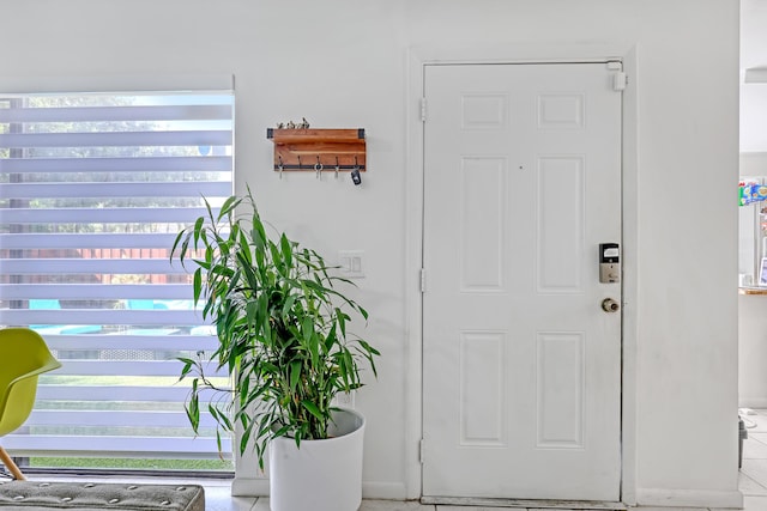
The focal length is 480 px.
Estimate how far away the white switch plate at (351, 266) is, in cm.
228.3
